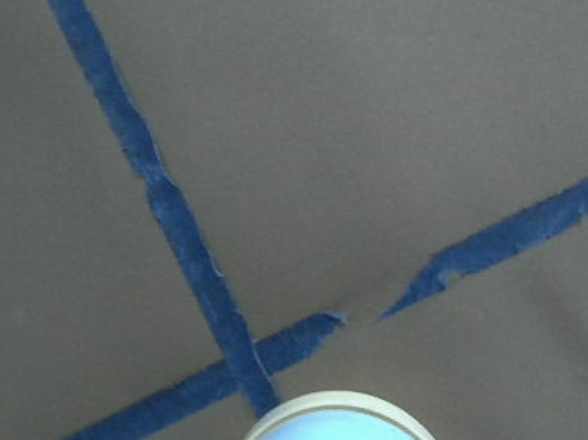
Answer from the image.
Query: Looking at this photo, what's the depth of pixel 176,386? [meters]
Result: ~0.202 meters.
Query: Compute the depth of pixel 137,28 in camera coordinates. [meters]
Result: ~0.209 meters.
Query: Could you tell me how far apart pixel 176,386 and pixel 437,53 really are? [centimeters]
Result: ~12.0 centimeters.
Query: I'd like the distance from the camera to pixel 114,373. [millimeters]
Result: ~204 millimeters.
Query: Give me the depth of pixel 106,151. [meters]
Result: ~0.208 meters.
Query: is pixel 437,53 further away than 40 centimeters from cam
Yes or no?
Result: No.
